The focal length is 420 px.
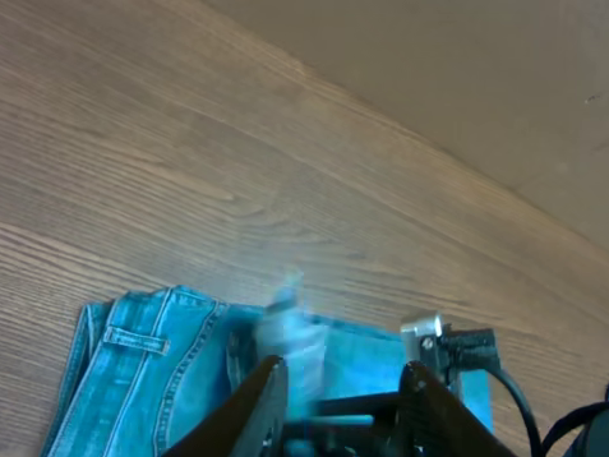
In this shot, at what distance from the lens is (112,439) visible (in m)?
0.34

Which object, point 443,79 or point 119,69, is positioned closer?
point 119,69

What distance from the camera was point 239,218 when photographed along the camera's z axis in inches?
19.20

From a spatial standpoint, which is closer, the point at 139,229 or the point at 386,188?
the point at 139,229

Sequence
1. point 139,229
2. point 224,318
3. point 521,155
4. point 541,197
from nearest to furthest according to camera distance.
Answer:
point 224,318
point 139,229
point 521,155
point 541,197

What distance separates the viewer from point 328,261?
51.8 centimetres

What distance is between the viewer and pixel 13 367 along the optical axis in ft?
1.18

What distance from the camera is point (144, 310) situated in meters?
0.35

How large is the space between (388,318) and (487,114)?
33.9 cm

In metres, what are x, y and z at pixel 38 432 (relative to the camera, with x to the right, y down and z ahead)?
(-0.211, 0.163, 0.352)

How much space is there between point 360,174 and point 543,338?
0.40 m

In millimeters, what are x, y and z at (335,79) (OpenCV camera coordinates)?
(47, -225, 625)

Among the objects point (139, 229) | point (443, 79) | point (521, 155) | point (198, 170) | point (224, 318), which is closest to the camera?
point (224, 318)

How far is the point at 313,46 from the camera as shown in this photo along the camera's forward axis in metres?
0.58

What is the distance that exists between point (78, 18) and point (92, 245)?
270 mm

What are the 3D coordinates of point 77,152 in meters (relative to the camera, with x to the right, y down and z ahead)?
(-0.227, -0.076, 0.439)

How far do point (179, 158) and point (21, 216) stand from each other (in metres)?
0.16

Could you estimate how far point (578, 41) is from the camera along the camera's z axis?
46.4cm

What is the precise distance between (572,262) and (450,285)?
33.5 cm

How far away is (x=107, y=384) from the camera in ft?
1.12

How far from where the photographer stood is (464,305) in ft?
1.93

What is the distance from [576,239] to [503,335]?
0.33 metres

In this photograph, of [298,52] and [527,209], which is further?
[527,209]
